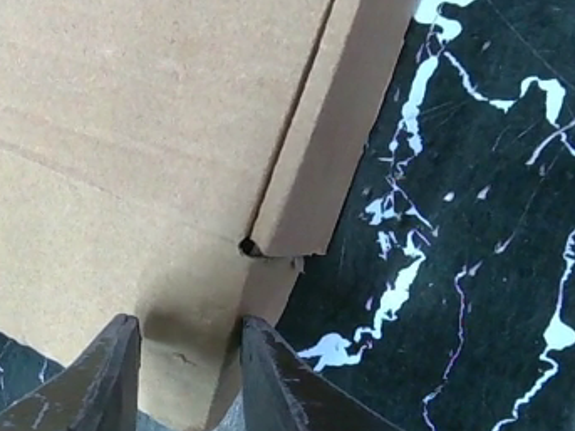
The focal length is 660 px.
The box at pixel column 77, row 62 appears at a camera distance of 153 mm.
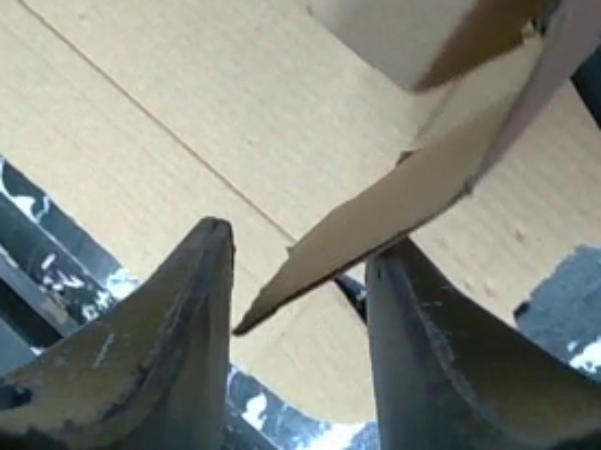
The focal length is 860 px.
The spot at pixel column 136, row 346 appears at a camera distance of 91 mm.
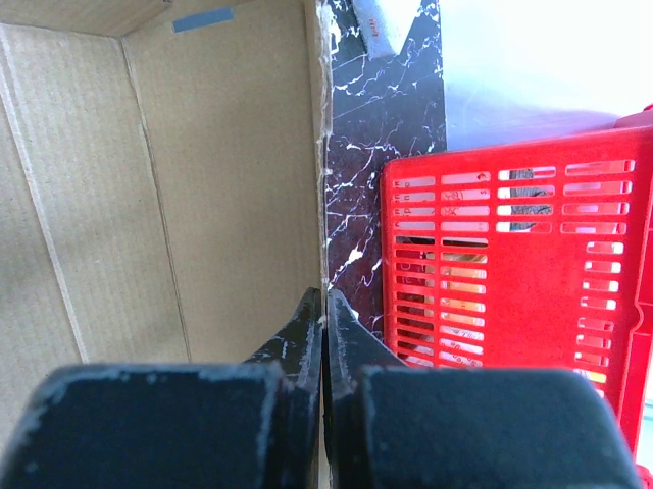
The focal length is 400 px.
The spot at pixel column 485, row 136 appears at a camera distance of 600 mm.
